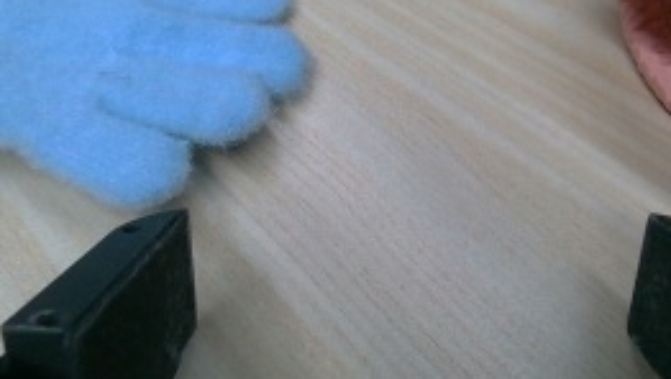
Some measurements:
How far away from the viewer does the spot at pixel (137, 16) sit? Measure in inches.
5 in

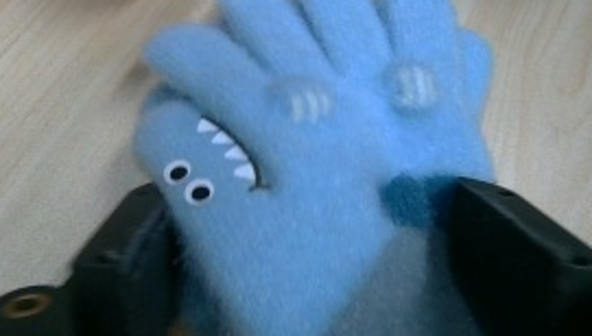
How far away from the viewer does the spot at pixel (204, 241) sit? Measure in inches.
3 in

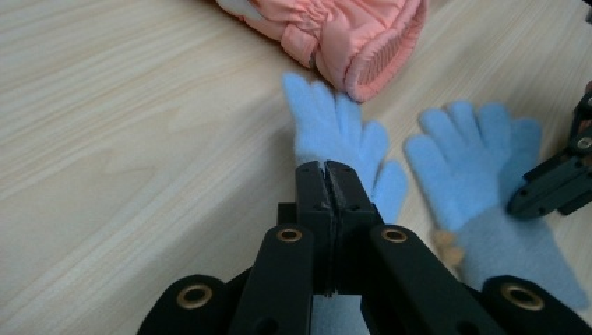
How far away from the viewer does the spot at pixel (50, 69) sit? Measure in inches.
6 in

